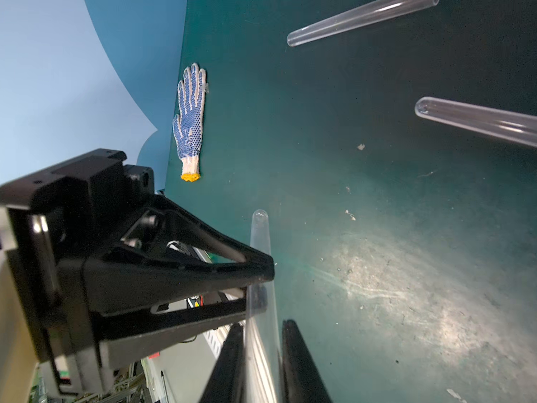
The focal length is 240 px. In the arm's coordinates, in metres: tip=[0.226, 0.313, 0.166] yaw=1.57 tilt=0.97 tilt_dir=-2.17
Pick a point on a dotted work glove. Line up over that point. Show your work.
Dotted work glove: at (191, 122)
Spot straight below the gripper: (406, 273)
Error right in the picture ≈ -0.376 m
Error up in the picture ≈ 0.203 m
Picture right, in the arm's axes = (cos(yaw), sin(yaw)) = (cos(1.57), sin(1.57)) = (0.001, 1.000)
Picture up, in the arm's axes = (-sin(yaw), cos(yaw)) = (-1.000, 0.001)
Move = error right · picture right + error up · picture up = -0.376 · (0.001, 1.000) + 0.203 · (-1.000, 0.001) = (-0.203, -0.376) m
Goal = tip + move = (0.226, 0.313) + (-0.203, -0.376) = (0.023, -0.063) m
Length of the move = √((-0.203)² + (-0.376)²) = 0.427 m
Already lined up (within 0.02 m)? 0.427 ≥ 0.02, so no
